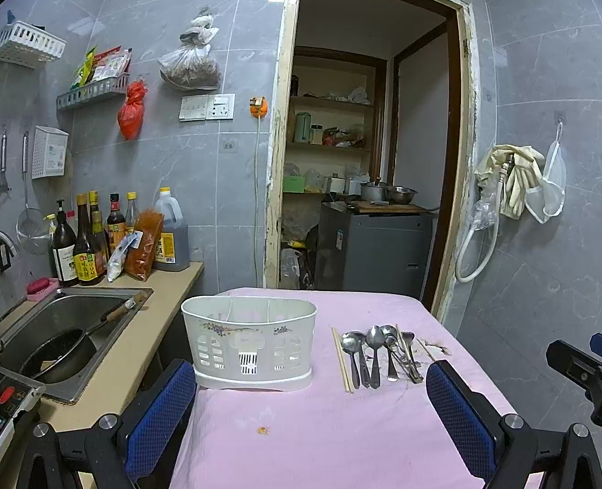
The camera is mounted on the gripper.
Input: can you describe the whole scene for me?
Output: a table with a pink cover stands in a kitchen, holding a white plastic basket and a pile of spoons, other utensils and chopsticks. to the left is a counter with a sink, a pan and several bottles, and behind the table a doorway opens onto shelves and a dark grey cabinet. black and blue gripper fingers reach in from the bottom of the view.
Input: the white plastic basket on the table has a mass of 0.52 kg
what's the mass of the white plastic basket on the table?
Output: the white plastic basket has a mass of 0.52 kg.
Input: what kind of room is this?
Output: a small kitchen with grey tiled walls
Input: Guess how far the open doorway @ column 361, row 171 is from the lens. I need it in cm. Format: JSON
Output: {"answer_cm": 220.0}
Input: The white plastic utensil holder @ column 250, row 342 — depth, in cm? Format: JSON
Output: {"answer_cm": 34.1}
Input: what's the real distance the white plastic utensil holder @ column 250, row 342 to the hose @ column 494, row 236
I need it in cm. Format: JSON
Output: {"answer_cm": 92.8}
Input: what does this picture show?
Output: a gripper's view of a kitchen table with a white plastic basket and a bunch of metal cutlery on it, next to a counter with a sink and bottles.
